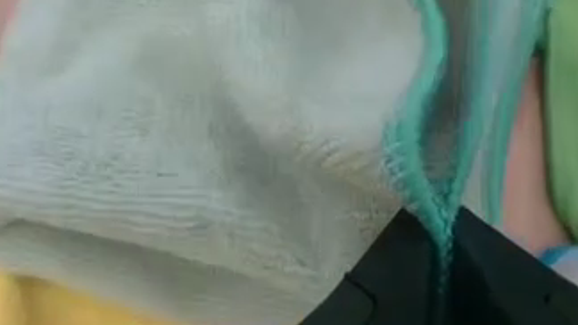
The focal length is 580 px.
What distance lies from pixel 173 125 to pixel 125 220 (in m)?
0.03

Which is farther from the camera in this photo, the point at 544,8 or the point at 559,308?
the point at 544,8

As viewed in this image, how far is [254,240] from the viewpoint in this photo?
14.4 centimetres

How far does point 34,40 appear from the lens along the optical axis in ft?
0.59

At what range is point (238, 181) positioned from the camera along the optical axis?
0.481 ft

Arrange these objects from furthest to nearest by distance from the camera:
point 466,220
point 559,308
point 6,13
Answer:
point 6,13 → point 466,220 → point 559,308

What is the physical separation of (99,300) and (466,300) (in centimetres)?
12.5

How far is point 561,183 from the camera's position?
0.20 metres

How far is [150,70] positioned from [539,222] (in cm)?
14.4

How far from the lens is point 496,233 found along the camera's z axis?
8.8cm

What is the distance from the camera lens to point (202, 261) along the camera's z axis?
0.495 ft

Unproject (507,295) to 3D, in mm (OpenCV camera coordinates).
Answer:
(27, 16, 68)

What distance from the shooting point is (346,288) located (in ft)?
0.24

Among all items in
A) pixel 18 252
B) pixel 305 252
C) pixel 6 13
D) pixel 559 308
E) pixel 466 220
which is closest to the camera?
pixel 559 308

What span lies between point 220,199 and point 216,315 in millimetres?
40

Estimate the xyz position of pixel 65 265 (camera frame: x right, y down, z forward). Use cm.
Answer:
(-5.9, 2.8, 16.9)

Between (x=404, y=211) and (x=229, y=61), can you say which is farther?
(x=229, y=61)

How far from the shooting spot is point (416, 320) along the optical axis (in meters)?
0.06

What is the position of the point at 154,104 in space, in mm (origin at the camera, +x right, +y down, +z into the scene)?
(-35, -16, 161)

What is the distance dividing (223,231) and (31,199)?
0.05 metres

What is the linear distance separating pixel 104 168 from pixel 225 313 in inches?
2.00

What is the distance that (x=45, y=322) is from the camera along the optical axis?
0.18m
